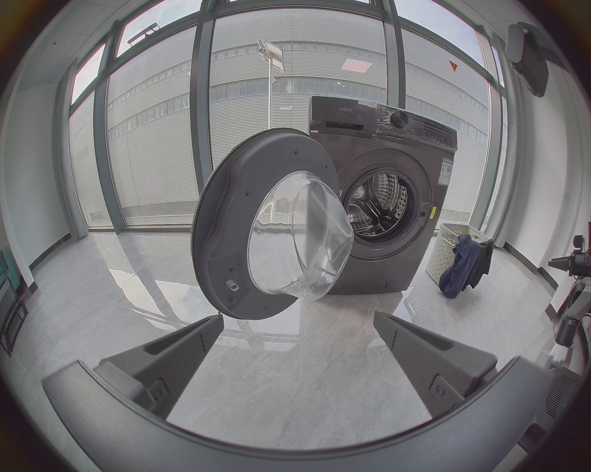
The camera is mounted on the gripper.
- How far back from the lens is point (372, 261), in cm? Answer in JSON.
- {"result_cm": 66.4}
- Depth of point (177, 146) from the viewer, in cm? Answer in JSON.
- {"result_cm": 104.6}
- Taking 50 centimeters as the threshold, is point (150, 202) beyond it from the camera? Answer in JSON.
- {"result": true}
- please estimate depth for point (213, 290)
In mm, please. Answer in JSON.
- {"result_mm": 231}
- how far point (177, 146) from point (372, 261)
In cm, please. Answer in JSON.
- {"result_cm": 163.2}
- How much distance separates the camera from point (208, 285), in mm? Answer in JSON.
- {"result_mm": 226}
